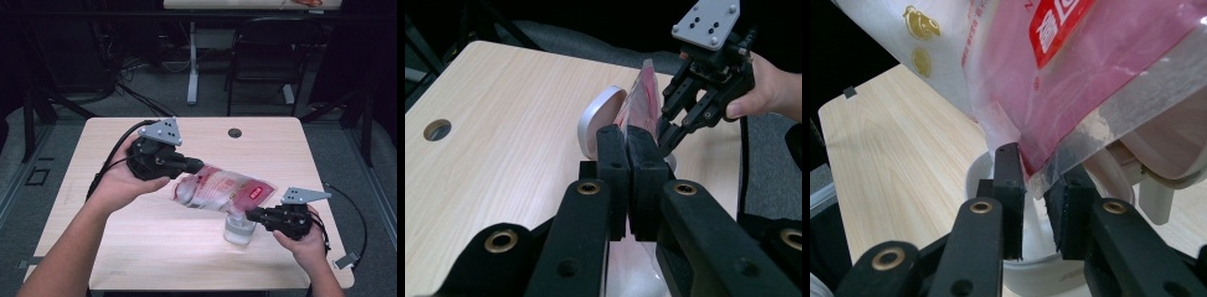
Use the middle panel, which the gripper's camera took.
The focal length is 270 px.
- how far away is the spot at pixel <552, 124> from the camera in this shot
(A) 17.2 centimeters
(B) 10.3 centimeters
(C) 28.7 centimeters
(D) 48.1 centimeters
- (D)
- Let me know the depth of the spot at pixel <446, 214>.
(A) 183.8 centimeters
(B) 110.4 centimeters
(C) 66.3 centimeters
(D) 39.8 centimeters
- (D)
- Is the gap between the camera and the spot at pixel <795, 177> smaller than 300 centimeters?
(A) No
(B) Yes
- (B)
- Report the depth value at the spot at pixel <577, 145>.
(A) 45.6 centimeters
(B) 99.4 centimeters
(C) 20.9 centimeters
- (A)
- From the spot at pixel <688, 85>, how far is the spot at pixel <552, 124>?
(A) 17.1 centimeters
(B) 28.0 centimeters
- (B)
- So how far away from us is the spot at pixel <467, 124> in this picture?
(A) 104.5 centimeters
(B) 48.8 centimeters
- (B)
